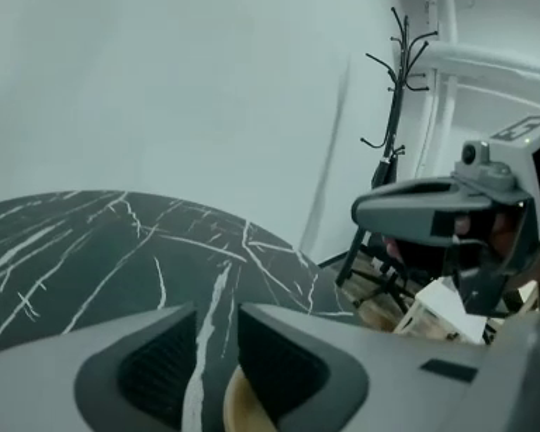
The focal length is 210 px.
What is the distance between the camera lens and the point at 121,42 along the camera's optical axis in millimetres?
369

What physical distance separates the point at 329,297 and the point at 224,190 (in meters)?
0.589

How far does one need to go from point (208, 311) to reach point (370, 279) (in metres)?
1.716

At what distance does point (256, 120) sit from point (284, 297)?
2.261ft

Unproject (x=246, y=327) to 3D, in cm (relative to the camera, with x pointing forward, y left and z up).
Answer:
(10.6, 1.0, -5.9)

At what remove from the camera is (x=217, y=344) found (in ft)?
0.701

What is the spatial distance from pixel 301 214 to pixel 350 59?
0.956 m

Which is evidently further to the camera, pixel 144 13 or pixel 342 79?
pixel 342 79

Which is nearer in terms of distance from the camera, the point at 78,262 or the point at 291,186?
the point at 78,262

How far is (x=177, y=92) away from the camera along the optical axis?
54.3cm

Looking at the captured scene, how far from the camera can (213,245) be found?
1.327 ft

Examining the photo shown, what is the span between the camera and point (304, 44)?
0.807 meters

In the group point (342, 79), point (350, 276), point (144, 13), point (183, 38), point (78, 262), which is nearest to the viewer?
point (78, 262)

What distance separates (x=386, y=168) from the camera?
3.255 ft

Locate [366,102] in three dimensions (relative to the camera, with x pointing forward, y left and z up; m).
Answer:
(1.337, -0.687, 0.748)

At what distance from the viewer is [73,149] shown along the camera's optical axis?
393mm

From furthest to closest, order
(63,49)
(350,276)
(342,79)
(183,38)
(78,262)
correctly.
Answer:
(350,276) → (342,79) → (183,38) → (63,49) → (78,262)

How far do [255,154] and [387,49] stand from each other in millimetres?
1528

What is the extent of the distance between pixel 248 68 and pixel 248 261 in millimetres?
686

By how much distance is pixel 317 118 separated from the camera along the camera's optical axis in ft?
3.425

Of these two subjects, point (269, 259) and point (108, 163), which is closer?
point (269, 259)

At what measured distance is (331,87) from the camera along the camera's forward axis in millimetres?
1035

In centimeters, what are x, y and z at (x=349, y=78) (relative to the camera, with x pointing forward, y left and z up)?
(111.8, -50.4, 78.4)
